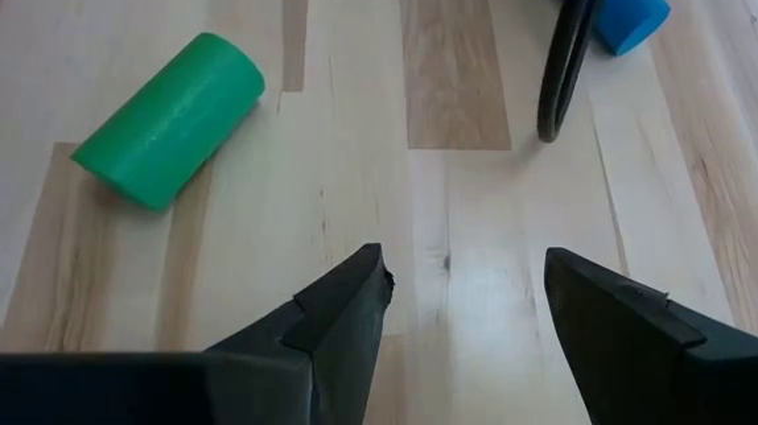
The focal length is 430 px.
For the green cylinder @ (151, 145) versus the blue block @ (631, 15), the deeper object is the blue block.
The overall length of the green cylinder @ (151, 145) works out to 6 cm.
